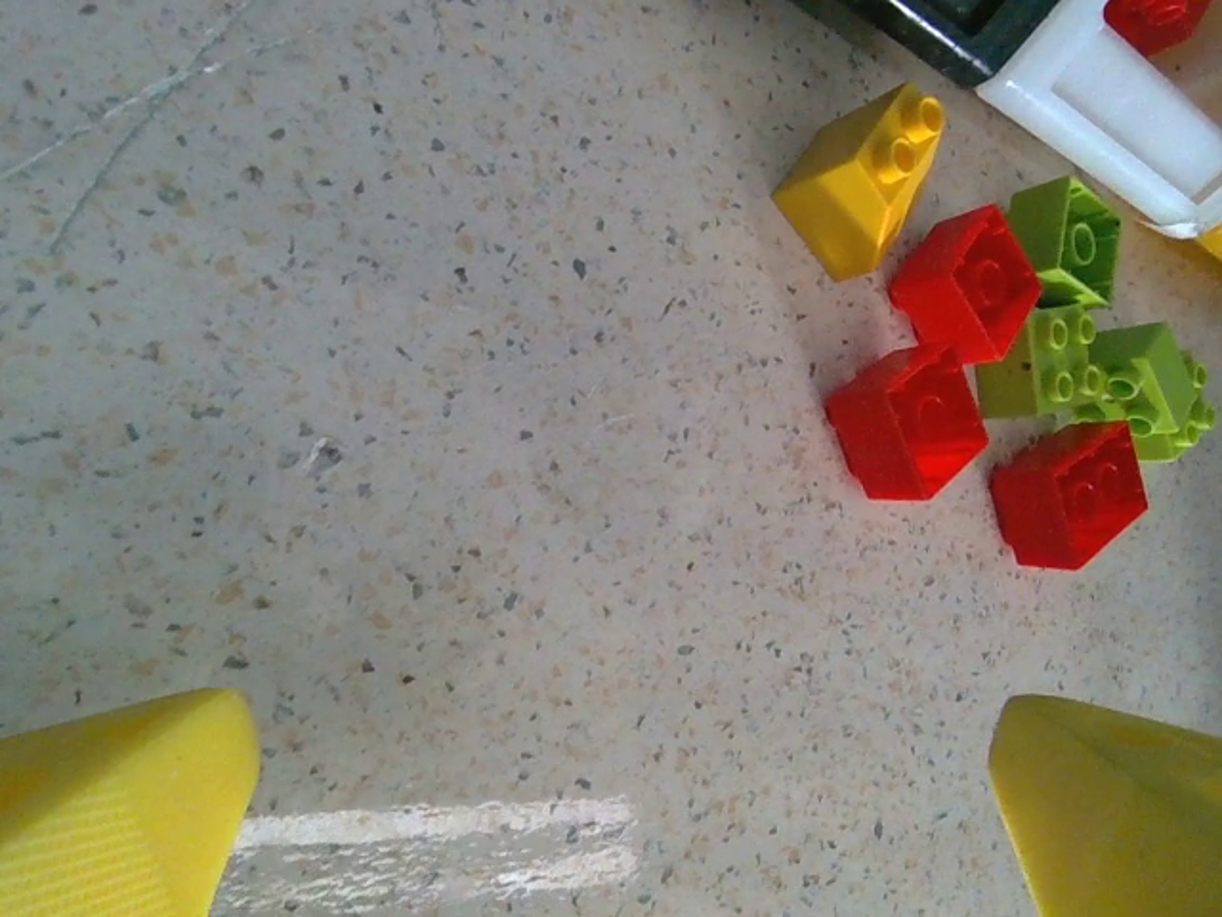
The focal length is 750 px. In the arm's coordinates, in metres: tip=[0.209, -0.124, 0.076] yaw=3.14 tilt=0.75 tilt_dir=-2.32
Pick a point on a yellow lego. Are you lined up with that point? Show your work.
Yellow lego: pixel (850, 190)
Going straight down, the gripper lands at: (447, 642)
Offset right in the picture ≈ 0.089 m
Offset up in the picture ≈ 0.103 m
Picture right, in the arm's axes = (cos(yaw), sin(yaw)) = (cos(3.14), sin(3.14)) = (-1.000, 0.002)
Picture up, in the arm's axes = (-sin(yaw), cos(yaw)) = (-0.002, -1.000)
Move = offset right × picture right + offset up × picture up = 0.089 × (-1.000, 0.002) + 0.103 × (-0.002, -1.000) = (-0.089, -0.103) m
New position = tip + move = (0.209, -0.124) + (-0.089, -0.103) = (0.120, -0.227) m
Length of the move = √((-0.089)² + (-0.103)²) = 0.136 m
Lined up (within 0.02 m)? 0.136 ≥ 0.02, so no
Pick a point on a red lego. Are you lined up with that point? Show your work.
Red lego: pixel (905, 419)
Going straight down, the gripper lands at: (447, 642)
Offset right in the picture ≈ 0.111 m
Offset up in the picture ≈ 0.048 m
Picture right, in the arm's axes = (cos(yaw), sin(yaw)) = (cos(3.14), sin(3.14)) = (-1.000, 0.002)
Picture up, in the arm's axes = (-sin(yaw), cos(yaw)) = (-0.002, -1.000)
Move = offset right × picture right + offset up × picture up = 0.111 × (-1.000, 0.002) + 0.048 × (-0.002, -1.000) = (-0.111, -0.048) m
New position = tip + move = (0.209, -0.124) + (-0.111, -0.048) = (0.098, -0.172) m
Length of the move = √((-0.111)² + (-0.048)²) = 0.121 m
Lined up (within 0.02 m)? 0.121 ≥ 0.02, so no
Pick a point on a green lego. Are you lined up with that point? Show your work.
Green lego: pixel (1066, 230)
Going straight down, the gripper lands at: (447, 642)
Offset right in the picture ≈ 0.189 m
Offset up in the picture ≈ 0.112 m
Picture right, in the arm's axes = (cos(yaw), sin(yaw)) = (cos(3.14), sin(3.14)) = (-1.000, 0.002)
Picture up, in the arm's axes = (-sin(yaw), cos(yaw)) = (-0.002, -1.000)
Move = offset right × picture right + offset up × picture up = 0.189 × (-1.000, 0.002) + 0.112 × (-0.002, -1.000) = (-0.189, -0.112) m
New position = tip + move = (0.209, -0.124) + (-0.189, -0.112) = (0.020, -0.236) m
Length of the move = √((-0.189)² + (-0.112)²) = 0.220 m
Lined up (within 0.02 m)? 0.220 ≥ 0.02, so no
